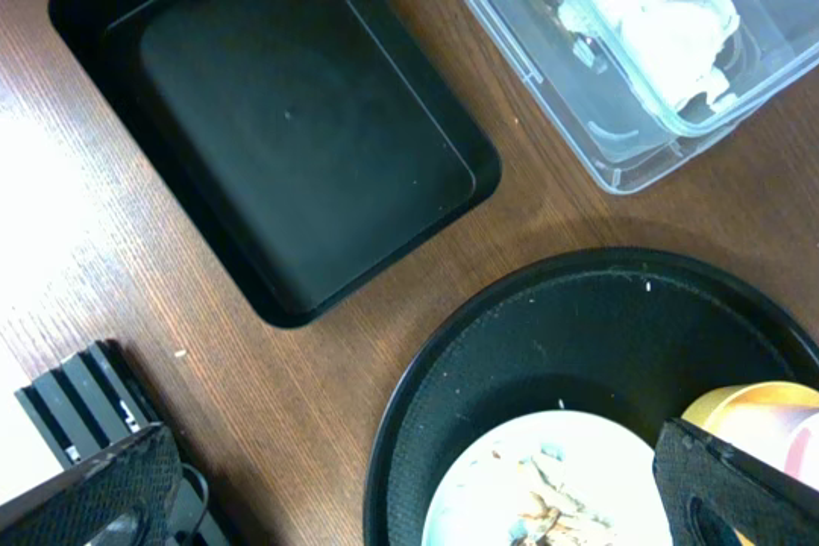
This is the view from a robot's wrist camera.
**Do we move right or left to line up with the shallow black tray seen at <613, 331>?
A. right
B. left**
A.

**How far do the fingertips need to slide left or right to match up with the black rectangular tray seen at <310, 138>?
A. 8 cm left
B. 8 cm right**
A.

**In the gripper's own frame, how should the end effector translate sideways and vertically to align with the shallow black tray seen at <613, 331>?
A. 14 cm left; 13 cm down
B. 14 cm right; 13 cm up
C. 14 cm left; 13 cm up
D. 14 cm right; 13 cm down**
D.

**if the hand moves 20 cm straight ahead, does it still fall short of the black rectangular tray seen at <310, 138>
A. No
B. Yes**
B.

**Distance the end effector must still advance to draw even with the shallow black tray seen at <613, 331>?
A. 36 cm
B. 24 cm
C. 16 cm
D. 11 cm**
B.

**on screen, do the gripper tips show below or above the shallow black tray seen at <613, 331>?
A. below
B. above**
A.

